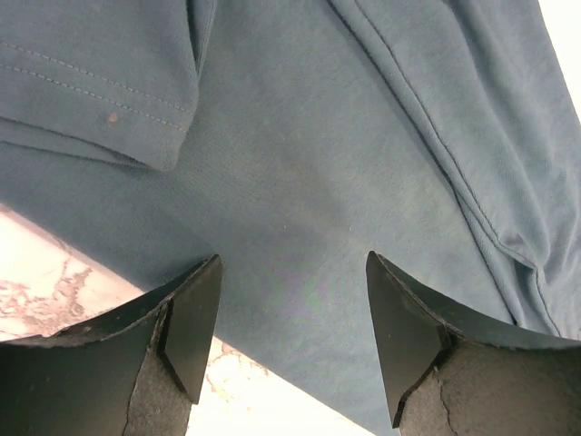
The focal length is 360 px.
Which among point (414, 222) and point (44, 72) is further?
point (414, 222)

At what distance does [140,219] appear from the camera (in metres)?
0.137

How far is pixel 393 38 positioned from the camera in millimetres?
158

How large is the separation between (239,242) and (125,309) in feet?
0.228

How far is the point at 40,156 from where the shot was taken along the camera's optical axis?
0.391 feet

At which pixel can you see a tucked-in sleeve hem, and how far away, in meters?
[100, 86], 0.120 meters

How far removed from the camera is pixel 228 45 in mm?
133

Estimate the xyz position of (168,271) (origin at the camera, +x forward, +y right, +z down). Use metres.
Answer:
(0.147, -0.053, 0.021)

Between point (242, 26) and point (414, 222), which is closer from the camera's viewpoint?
point (242, 26)

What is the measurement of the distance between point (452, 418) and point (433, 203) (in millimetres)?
140

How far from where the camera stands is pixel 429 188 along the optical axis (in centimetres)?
19.1

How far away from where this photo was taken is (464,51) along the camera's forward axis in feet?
0.575

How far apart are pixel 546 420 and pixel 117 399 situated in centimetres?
7.0

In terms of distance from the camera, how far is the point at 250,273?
162mm

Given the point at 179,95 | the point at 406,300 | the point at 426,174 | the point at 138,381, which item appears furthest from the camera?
the point at 426,174

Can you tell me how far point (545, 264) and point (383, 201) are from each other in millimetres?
161

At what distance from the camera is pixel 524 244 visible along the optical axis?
23.9 cm

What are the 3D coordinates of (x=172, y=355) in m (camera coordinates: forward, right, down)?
(0.092, -0.032, 0.035)
